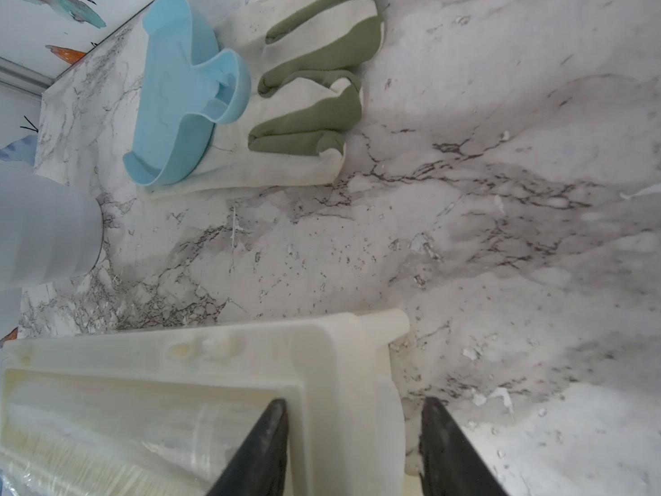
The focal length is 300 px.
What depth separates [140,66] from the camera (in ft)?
1.11

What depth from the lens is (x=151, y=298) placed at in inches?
11.53

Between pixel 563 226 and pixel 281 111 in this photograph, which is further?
pixel 281 111

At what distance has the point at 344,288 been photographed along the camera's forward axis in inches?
6.92

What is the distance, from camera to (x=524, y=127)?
0.422ft

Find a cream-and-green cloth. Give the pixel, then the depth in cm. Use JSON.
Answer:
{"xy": [311, 95], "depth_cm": 18.1}

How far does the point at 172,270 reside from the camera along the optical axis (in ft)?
0.91

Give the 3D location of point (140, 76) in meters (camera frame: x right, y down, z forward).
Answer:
(-0.204, -0.173, 0.338)

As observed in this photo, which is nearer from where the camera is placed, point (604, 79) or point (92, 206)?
point (604, 79)

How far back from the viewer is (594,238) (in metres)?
0.11

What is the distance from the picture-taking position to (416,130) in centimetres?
15.6

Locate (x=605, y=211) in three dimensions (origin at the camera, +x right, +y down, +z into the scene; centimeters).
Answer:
(10.7, -1.3, 11.1)

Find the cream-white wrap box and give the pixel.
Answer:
(194,366)

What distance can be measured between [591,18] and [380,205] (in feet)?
0.38

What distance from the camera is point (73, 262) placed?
343 mm

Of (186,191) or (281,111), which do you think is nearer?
(281,111)

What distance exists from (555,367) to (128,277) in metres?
0.36

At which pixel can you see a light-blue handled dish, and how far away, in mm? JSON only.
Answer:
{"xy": [179, 95], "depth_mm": 268}

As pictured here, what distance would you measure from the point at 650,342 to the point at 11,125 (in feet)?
2.71

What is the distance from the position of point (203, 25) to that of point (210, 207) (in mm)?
124
